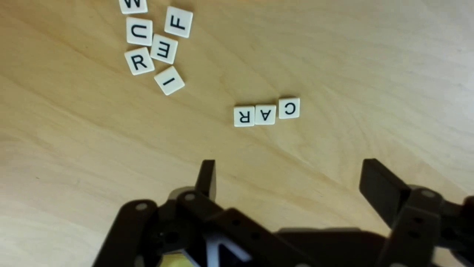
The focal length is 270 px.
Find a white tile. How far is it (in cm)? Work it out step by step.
Location: (178, 20)
Edges: (165, 19), (191, 24)
Span in pixels = sqrt((191 - 165)^2 + (24 - 19)^2) = 26 px
True span: about 1.9 cm
Depth = focal length * true span / span in pixels = 270 * 1.9 / 26 = 19.7 cm
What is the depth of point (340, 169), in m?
0.284
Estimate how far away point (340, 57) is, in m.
0.231
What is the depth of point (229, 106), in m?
0.244
